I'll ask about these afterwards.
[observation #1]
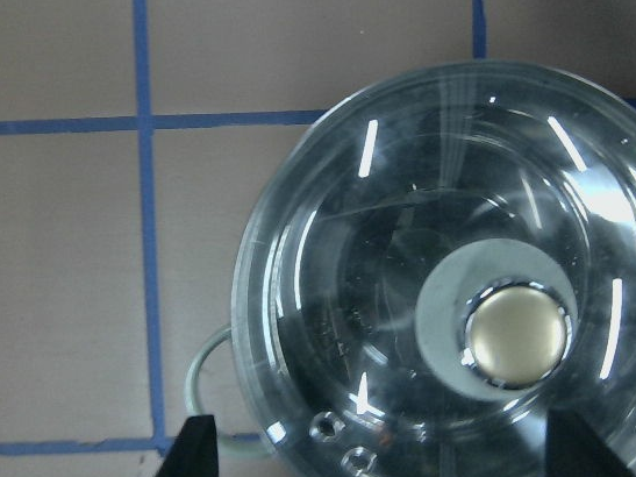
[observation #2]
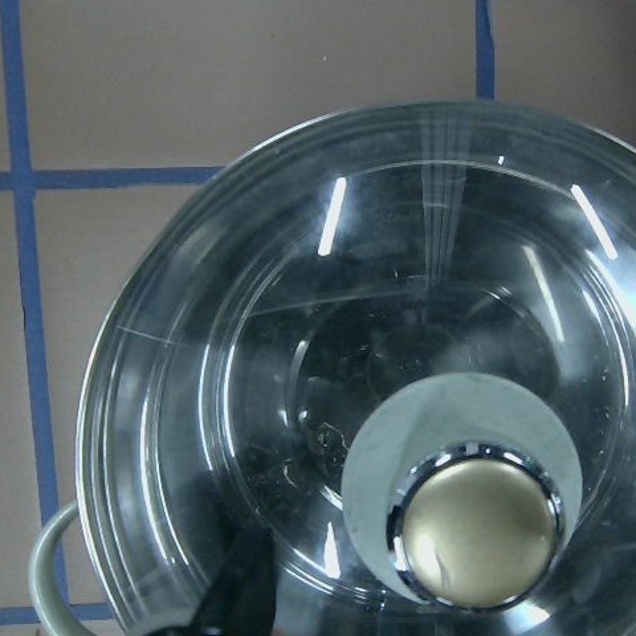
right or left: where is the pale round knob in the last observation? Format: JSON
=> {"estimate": "right"}
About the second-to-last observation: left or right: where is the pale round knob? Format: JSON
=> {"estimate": "right"}
